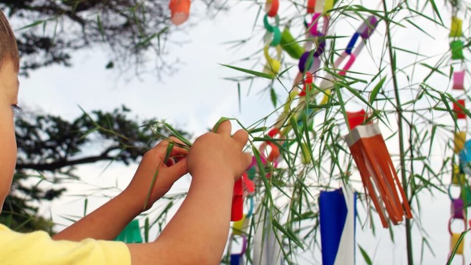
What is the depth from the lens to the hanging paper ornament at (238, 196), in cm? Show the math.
Opposite edges: (238, 178), (236, 221)
Real span across the line of sight ~ 5.3 cm
Span in the image = sqrt((238 - 236)**2 + (221 - 178)**2) = 43 px
Focal length ~ 740 px
Distance from the camera = focal length * real span / span in the image = 740 * 5.3 / 43 = 91.2 cm
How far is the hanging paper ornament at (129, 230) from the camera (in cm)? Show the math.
Opposite edges: (114, 239), (143, 239)
Real span across the line of sight ~ 4.8 cm
Span in the image = 143 - 114 = 29 px
Distance from the camera = focal length * real span / span in the image = 740 * 4.8 / 29 = 122.5 cm
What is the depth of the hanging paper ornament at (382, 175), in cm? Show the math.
Opposite edges: (359, 125), (397, 224)
Real span across the line of sight ~ 16.5 cm
Span in the image = sqrt((397 - 359)**2 + (224 - 125)**2) = 106 px
Distance from the camera = focal length * real span / span in the image = 740 * 16.5 / 106 = 115.2 cm
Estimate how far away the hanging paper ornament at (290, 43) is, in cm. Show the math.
Opposite edges: (281, 33), (300, 57)
Real span across the line of sight ~ 6.5 cm
Span in the image = sqrt((300 - 281)**2 + (57 - 33)**2) = 31 px
Distance from the camera = focal length * real span / span in the image = 740 * 6.5 / 31 = 155.2 cm
